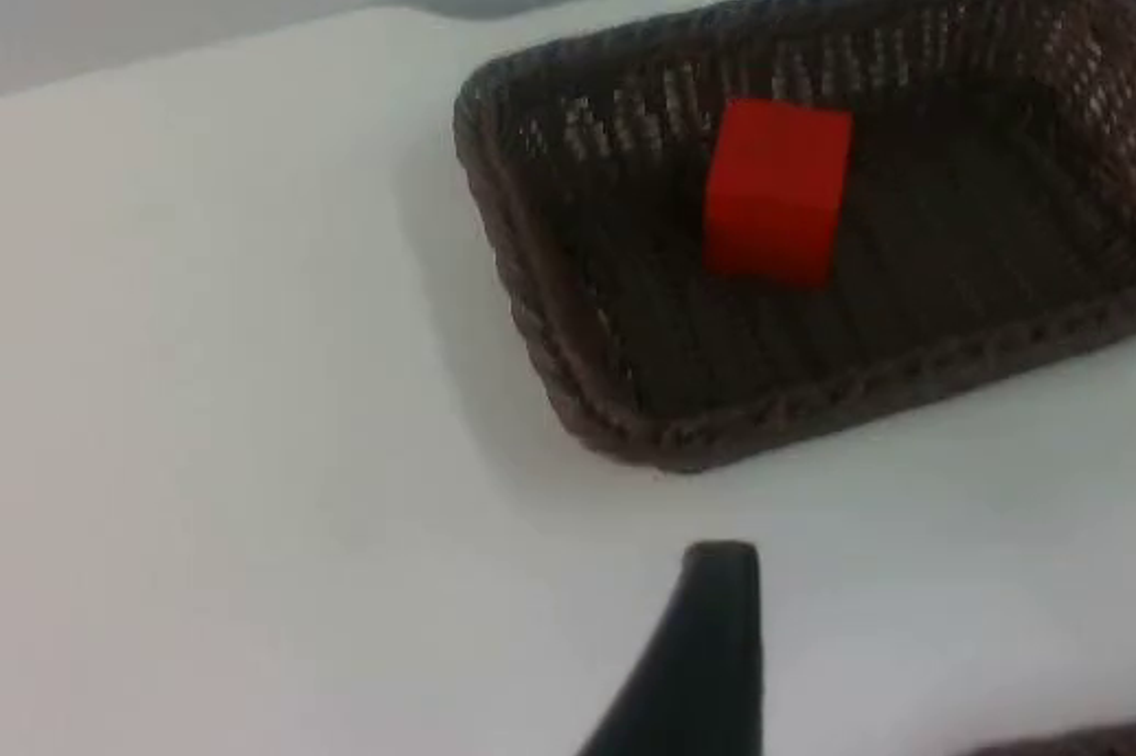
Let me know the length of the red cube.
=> ~0.066 m.
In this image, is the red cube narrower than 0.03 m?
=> No.
